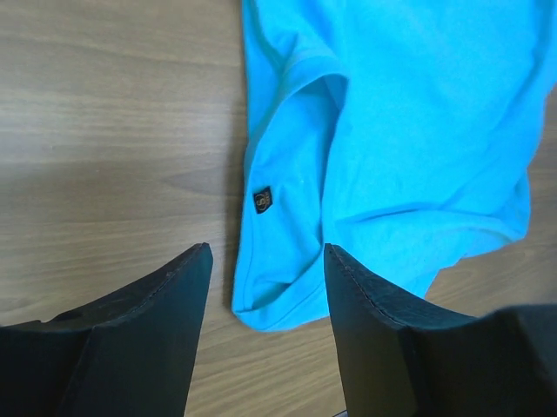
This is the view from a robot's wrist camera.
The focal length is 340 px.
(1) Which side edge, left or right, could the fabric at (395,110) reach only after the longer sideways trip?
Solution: left
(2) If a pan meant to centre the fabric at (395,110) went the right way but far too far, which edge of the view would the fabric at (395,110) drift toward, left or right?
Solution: left
